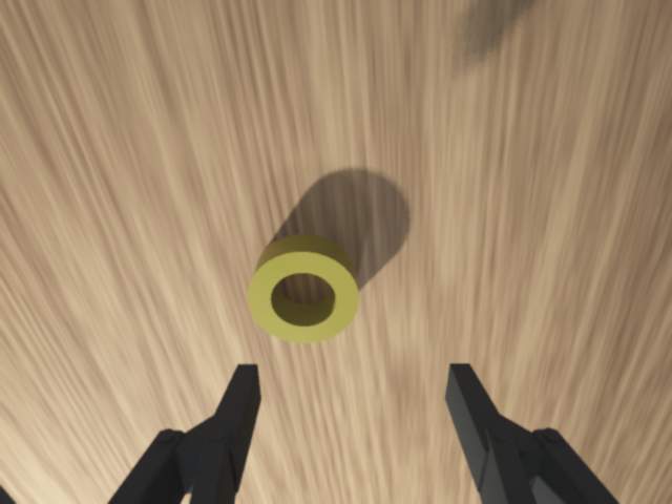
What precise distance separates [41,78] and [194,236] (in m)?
0.087

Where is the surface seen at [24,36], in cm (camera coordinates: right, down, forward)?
(-12.1, -8.4, 14.7)

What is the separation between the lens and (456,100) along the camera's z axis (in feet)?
0.530

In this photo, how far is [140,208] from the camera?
0.595ft

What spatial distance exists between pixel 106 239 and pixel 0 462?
8.37 inches

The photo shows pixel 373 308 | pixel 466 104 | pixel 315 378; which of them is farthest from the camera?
pixel 315 378

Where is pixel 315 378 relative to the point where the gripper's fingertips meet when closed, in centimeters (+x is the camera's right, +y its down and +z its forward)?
(-2.0, 2.7, 8.7)

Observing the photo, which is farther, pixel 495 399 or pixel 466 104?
pixel 495 399

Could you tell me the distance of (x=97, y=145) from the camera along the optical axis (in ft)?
0.548

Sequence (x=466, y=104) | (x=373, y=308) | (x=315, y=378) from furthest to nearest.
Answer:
(x=315, y=378), (x=373, y=308), (x=466, y=104)

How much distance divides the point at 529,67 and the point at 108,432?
1.050ft

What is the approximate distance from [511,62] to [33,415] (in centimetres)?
33.7

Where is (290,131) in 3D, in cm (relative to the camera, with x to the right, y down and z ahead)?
(-2.0, -5.3, 16.6)

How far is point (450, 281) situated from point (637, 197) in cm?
9.6

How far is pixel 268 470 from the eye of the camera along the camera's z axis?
27.9cm

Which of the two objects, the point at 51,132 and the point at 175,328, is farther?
the point at 175,328

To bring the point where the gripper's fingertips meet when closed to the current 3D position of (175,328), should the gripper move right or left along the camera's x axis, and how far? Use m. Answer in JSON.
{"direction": "left", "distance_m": 0.098}

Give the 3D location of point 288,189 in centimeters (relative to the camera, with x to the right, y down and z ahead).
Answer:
(-2.2, -2.9, 17.8)

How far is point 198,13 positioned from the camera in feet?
0.475

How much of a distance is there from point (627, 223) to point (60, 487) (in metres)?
0.410

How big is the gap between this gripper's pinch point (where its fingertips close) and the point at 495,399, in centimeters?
14.6

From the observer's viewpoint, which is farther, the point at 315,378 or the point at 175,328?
the point at 315,378

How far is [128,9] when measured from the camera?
0.144 meters

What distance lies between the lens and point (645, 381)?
24.3 cm

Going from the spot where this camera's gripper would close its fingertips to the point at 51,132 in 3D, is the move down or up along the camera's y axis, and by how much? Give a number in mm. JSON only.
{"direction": "up", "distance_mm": 103}

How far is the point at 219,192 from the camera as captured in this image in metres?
0.178

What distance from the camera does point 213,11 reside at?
145 millimetres
